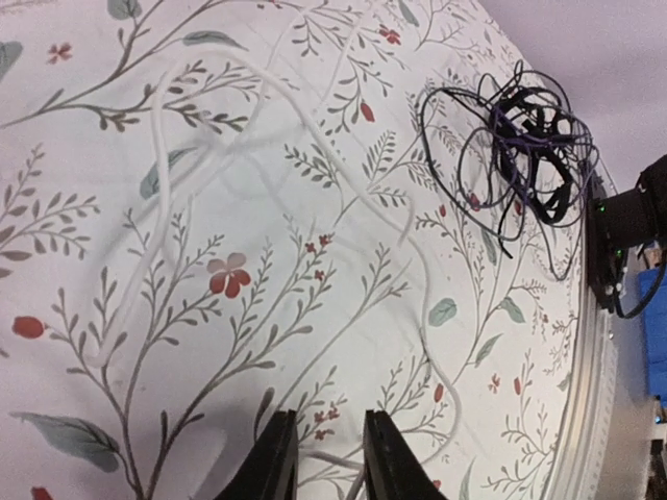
Between the spot at pixel 143,143 and the spot at pixel 149,483, the nearer to the camera turns out to be the spot at pixel 149,483.
From where the picture was taken, the spot at pixel 592,342 is about 253 millimeters away.
The range from the camera to the spot at pixel 178,221 is 101 millimeters.
A string stretched from the spot at pixel 143,143 to the spot at pixel 363,238 would measure 87 millimeters.
The camera is separated from the spot at pixel 363,238 by 137 millimeters.
The camera is separated from the spot at pixel 425,370 by 138 millimeters.
Measured in 3D, the distance from the spot at pixel 592,342 to the spot at pixel 149,483 is 338 millimeters.
